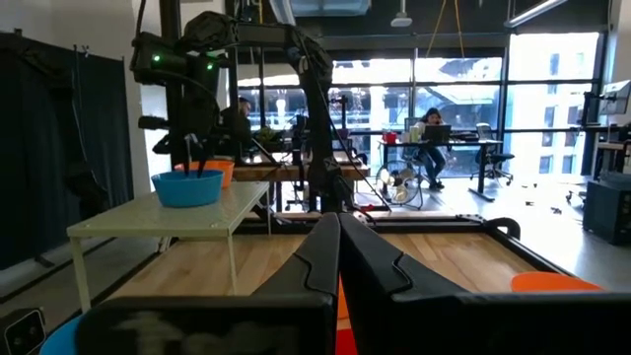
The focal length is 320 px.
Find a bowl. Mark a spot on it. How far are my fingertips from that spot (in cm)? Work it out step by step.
Where the fingertips would meet: pixel (345, 231), depth ≈ 10.9 cm
Bowl: pixel (188, 187), depth ≈ 51.3 cm
Forward = object depth - fingertip depth = 51.3 - 10.9 = 40.4 cm
Right of the fingertips ≈ -21.1 cm
Down from the fingertips ≈ 0.0 cm
Total distance = √(forward² + right² + down²) = √(40.4² + (-21.1)² + 0.0²) = 45.6 cm
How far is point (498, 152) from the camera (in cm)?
437.1
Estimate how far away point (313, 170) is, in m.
0.756
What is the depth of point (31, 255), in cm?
254.2
